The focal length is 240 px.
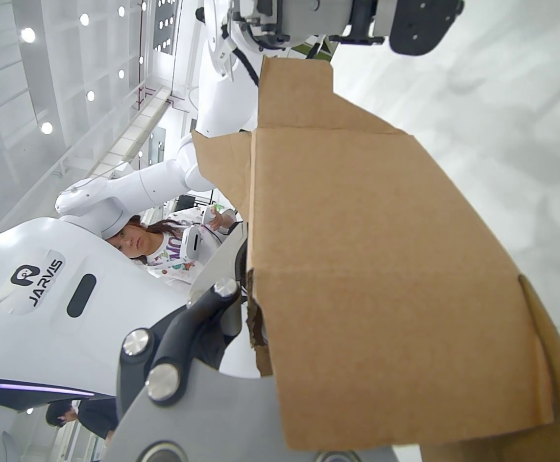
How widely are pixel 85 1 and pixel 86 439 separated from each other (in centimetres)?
752.7

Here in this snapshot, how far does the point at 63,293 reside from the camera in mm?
305

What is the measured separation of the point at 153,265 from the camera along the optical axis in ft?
3.048

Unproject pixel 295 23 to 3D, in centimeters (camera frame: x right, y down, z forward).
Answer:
(1.2, -14.8, 15.4)

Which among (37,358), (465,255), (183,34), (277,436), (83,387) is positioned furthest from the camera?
(183,34)

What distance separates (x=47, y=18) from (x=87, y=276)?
5.427m

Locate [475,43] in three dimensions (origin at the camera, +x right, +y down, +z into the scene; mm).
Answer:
(208, -196, 225)

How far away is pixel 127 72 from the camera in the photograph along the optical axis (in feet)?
16.644

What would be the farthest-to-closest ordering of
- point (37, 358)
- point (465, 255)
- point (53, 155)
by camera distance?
point (53, 155) → point (37, 358) → point (465, 255)

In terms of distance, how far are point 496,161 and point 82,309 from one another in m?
0.532

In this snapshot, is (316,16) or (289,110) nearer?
(289,110)

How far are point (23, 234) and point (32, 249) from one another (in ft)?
0.167

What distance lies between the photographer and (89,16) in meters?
3.563

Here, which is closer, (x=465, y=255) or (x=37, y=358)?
(x=465, y=255)

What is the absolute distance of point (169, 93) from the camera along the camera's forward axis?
5542 mm

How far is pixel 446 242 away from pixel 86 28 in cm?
635.2

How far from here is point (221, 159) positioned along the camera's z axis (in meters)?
0.126

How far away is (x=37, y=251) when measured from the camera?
310 millimetres

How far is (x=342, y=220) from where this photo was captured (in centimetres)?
7.4

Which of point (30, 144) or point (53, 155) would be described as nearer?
point (30, 144)

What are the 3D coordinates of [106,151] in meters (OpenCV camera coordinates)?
(-4.138, -1.903, 5.108)

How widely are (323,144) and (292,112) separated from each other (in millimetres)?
23

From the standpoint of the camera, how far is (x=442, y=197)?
0.083 m
